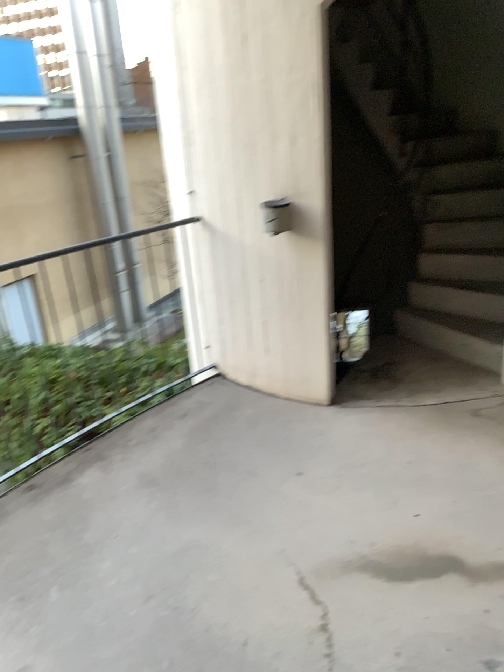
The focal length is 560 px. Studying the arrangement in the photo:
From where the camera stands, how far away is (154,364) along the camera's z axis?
334 cm

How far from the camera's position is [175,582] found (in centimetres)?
201

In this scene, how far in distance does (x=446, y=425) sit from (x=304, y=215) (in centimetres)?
130

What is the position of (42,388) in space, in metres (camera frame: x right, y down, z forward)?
(-1.03, 0.30, 2.76)

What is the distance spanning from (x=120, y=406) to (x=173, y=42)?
6.77 feet

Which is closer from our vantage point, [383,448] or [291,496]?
[291,496]

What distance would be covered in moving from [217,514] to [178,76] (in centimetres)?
239

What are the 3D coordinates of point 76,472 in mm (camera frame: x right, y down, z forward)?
(-837, 689, 2684)

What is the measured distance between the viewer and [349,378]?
11.4 feet

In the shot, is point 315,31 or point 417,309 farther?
point 417,309

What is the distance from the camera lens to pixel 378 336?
164 inches

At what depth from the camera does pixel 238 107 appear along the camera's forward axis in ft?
9.51

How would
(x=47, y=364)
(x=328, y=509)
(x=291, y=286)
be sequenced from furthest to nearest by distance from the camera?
(x=291, y=286)
(x=47, y=364)
(x=328, y=509)

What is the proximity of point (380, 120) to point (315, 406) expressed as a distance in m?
2.43

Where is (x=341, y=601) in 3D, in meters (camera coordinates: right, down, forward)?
(0.30, 0.91, 1.88)

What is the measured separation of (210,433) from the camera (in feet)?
9.70

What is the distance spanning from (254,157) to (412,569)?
2065mm

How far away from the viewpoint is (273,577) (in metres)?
2.01

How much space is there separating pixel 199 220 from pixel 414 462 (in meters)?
1.86

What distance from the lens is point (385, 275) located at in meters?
4.04

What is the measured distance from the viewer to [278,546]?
2.15 meters

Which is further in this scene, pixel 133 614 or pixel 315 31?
pixel 315 31

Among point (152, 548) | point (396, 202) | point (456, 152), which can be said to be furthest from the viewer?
point (456, 152)
